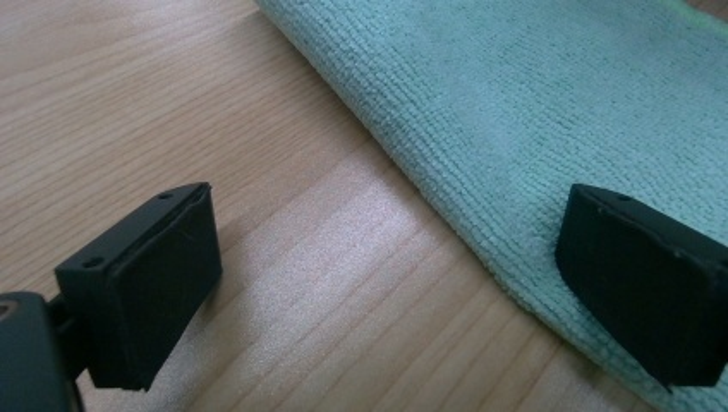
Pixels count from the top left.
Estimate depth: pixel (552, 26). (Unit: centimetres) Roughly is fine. 13 cm
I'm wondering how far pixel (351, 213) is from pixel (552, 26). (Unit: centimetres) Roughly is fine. 10 cm
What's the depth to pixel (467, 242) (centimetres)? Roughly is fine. 10 cm
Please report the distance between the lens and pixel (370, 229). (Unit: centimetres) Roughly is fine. 10 cm
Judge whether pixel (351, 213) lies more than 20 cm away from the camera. no
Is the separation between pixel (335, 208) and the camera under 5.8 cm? no
